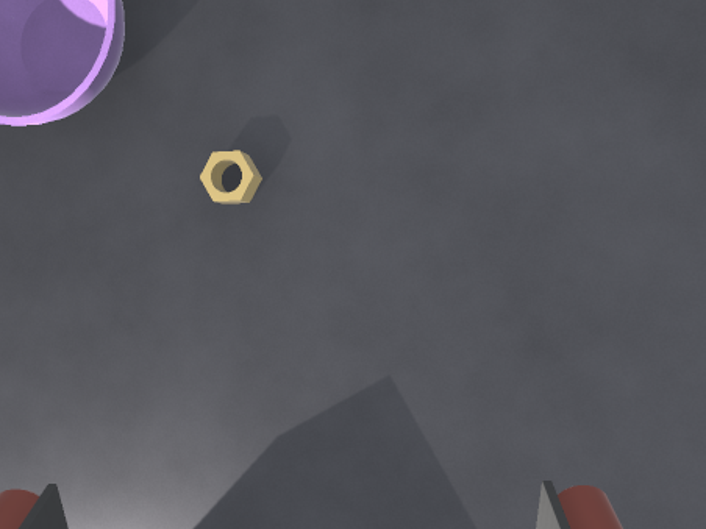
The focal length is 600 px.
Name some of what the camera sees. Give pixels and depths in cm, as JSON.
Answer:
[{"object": "nut", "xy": [217, 170], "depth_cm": 24.0}, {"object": "bowl", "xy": [36, 38], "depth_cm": 25.6}]

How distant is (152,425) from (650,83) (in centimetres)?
23.4

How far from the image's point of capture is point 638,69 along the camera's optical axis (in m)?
0.215

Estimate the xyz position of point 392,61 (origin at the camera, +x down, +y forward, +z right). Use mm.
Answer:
(-78, 231, 15)

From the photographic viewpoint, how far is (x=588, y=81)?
0.715ft

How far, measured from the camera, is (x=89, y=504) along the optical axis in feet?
0.845

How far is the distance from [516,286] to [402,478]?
0.085 meters

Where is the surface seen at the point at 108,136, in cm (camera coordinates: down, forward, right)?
(-5.4, 25.5, -10.3)

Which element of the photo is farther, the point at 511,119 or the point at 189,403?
the point at 189,403

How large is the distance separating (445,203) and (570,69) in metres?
0.066

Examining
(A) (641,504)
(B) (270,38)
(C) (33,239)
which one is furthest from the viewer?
(C) (33,239)

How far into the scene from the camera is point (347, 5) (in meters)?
0.235

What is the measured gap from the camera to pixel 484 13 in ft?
0.737

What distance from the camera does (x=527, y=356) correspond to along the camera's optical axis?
0.223 meters

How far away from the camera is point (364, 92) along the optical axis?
0.234 m

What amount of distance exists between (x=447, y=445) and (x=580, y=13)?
0.548ft

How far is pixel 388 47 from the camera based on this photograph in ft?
0.760
